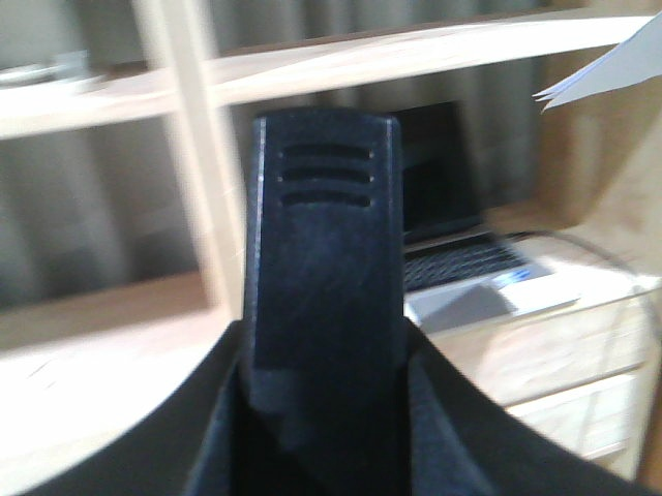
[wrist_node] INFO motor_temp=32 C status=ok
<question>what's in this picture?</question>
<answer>A dark gripper in front of light wooden shelving, with an open black laptop on one shelf and a pale sheet sticking in at the upper right.</answer>
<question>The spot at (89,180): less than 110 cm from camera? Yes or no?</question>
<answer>Yes</answer>
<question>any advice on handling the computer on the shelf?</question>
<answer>Gently, and mind the attached cable.</answer>
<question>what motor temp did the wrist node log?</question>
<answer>32 C</answer>
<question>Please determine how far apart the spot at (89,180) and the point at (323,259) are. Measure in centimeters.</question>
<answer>I'd say 77.3 cm.</answer>
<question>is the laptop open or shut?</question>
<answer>Open</answer>
